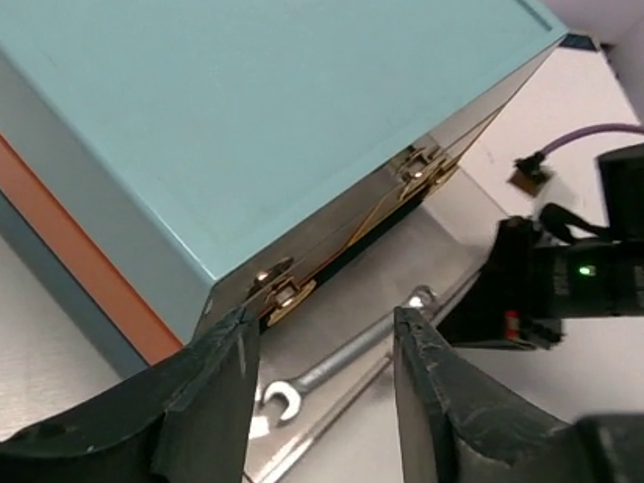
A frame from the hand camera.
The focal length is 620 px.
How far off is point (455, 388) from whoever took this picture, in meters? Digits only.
0.091
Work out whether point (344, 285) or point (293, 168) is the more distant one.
point (344, 285)
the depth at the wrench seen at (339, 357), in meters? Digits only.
0.506
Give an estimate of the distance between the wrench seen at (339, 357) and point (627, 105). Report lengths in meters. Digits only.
0.592
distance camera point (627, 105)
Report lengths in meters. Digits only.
0.830
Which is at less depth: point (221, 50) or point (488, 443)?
point (488, 443)
